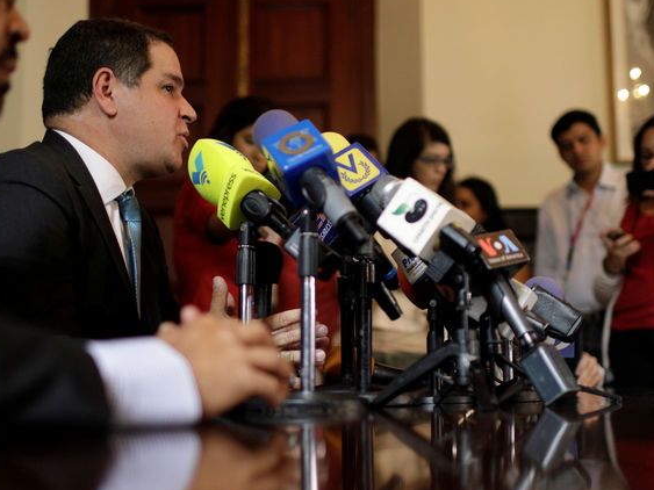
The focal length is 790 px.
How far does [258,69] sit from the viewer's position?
3838 millimetres

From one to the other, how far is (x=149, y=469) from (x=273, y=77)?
337 centimetres

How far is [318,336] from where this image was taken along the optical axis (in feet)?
4.45

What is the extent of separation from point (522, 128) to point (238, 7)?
5.04 feet

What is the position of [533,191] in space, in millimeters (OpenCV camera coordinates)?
(1056, -276, 3997)

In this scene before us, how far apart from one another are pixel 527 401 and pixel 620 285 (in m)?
1.42

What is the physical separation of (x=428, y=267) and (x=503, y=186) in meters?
3.12

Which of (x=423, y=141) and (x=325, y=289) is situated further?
(x=423, y=141)

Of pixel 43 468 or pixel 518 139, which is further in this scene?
pixel 518 139

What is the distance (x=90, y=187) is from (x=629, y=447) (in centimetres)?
100

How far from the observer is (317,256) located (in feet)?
3.30

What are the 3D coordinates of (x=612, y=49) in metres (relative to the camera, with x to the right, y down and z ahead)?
(1.45, -1.00, 3.95)

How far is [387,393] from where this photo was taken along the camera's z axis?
43.2 inches

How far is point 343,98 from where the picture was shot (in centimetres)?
381

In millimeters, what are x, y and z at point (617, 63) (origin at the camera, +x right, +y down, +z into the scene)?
(1471, -922, 3936)

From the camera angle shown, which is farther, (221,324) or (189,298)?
(189,298)

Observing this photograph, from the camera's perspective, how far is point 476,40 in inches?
160

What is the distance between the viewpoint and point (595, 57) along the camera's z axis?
4004 millimetres

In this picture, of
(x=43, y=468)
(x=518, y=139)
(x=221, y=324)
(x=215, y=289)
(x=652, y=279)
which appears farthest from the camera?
(x=518, y=139)

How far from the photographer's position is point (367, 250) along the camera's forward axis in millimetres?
988

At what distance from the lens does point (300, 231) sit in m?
1.02

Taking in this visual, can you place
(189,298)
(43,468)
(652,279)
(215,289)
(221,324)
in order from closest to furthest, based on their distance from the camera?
1. (43,468)
2. (221,324)
3. (215,289)
4. (189,298)
5. (652,279)

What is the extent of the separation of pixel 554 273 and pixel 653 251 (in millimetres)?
738
